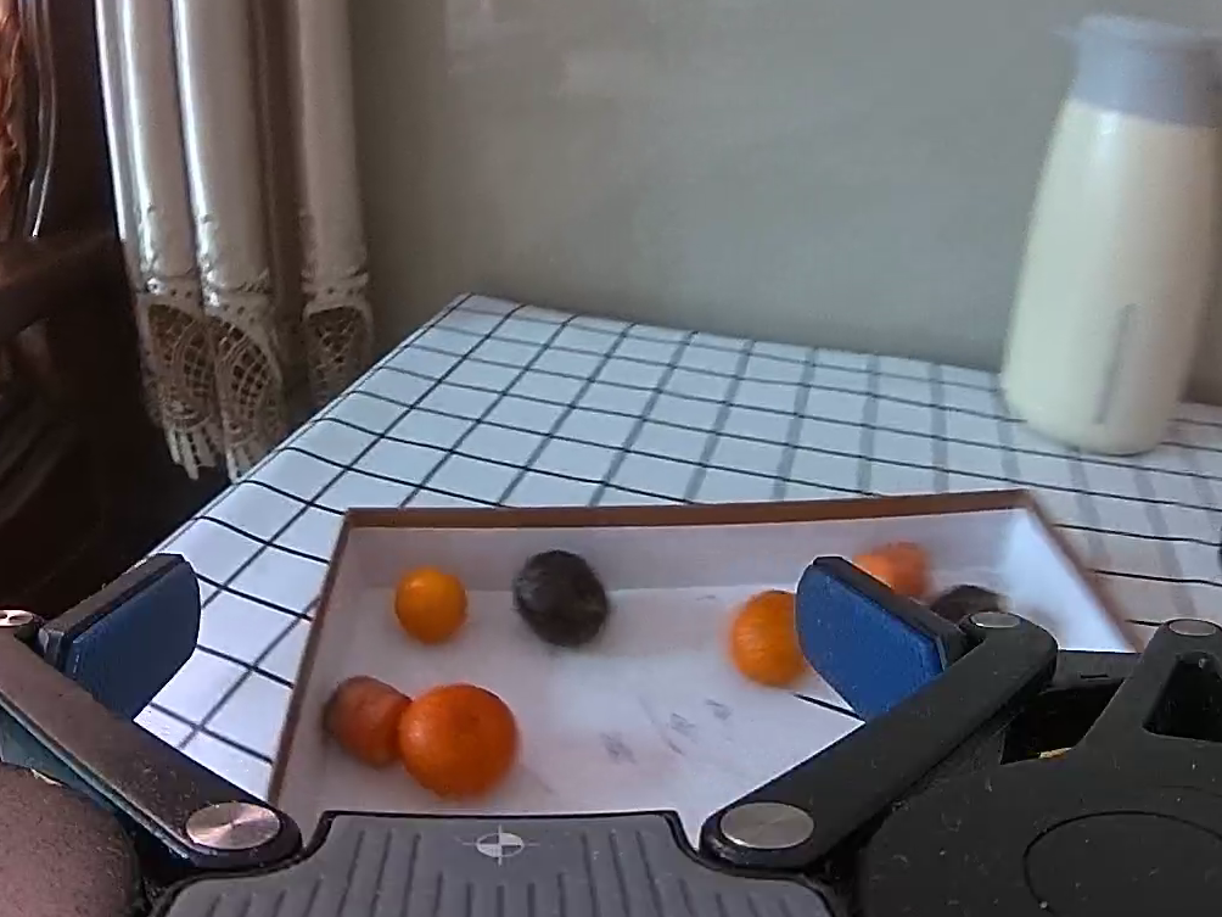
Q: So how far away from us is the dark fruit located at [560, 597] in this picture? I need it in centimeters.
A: 36.9 cm
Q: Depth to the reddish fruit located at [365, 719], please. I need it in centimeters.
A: 30.7 cm
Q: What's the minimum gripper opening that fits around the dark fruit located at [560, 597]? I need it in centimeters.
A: 3.7 cm
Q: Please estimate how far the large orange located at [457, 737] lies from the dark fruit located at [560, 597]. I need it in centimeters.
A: 9.2 cm
